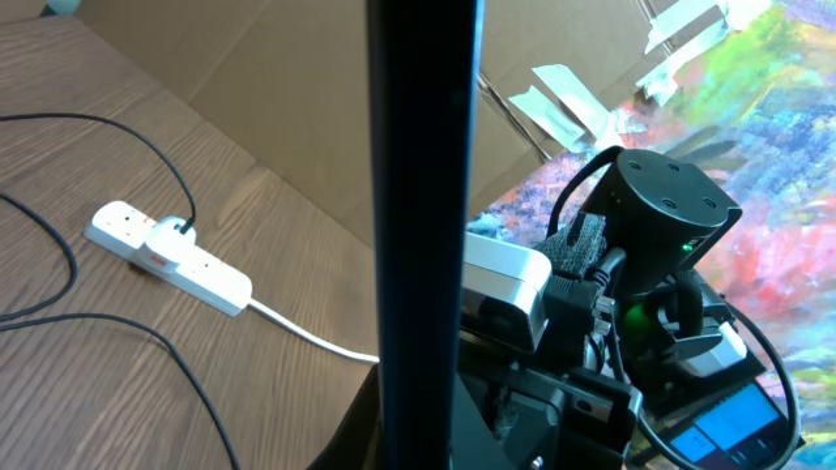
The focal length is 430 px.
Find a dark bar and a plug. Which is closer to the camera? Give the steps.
Dark bar: at (425, 34), depth ≈ 4.1 cm
Plug: at (166, 248), depth ≈ 49.9 cm
Comparison: 4.1 < 49.9
Closer to the camera: dark bar
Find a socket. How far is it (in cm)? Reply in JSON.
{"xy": [204, 276], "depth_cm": 55.0}
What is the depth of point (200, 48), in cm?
75.6
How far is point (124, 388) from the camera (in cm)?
42.1
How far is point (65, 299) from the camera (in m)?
0.43
